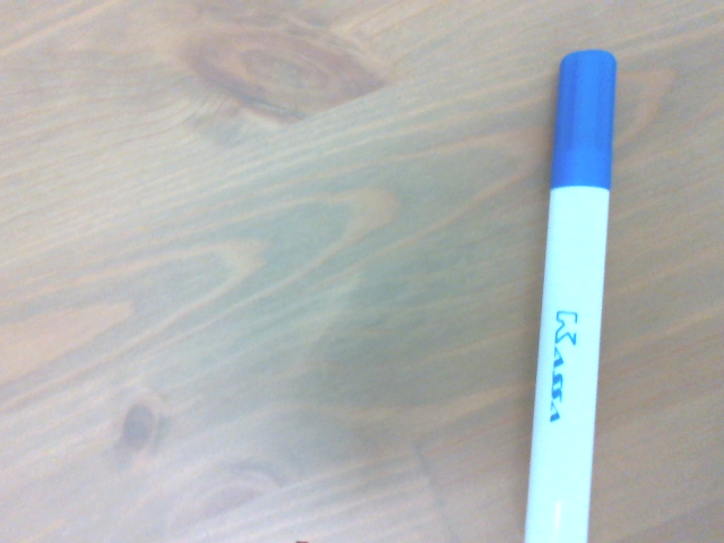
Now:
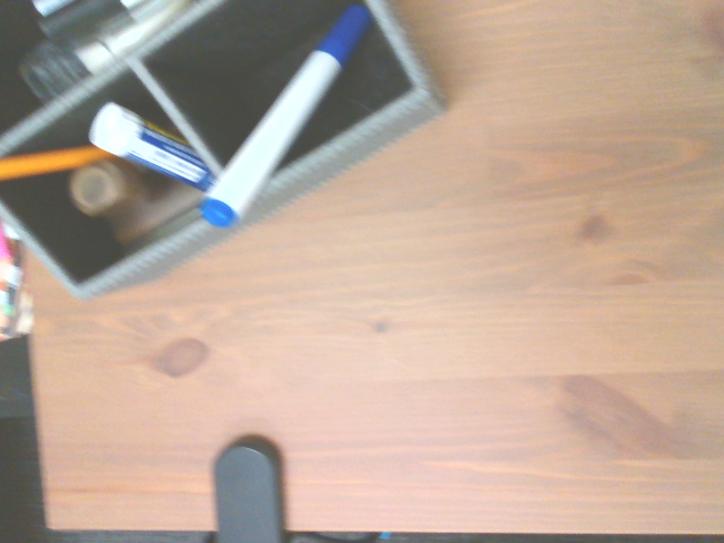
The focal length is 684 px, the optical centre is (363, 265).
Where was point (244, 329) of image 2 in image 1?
out of view
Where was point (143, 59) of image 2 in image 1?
out of view
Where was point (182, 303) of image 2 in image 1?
out of view
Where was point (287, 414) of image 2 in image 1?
out of view
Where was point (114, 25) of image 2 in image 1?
out of view
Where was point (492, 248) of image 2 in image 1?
out of view
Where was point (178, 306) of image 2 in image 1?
out of view
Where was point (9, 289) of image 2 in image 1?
out of view
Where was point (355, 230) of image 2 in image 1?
out of view
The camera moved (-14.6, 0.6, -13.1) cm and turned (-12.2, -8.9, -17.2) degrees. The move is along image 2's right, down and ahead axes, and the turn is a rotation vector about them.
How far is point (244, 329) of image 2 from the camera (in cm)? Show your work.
In image 1: out of view, so can't triangulate
Depth by eye ≈ 37.3 cm
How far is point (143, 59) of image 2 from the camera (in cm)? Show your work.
In image 1: out of view, so can't triangulate
Depth by eye ≈ 24.9 cm
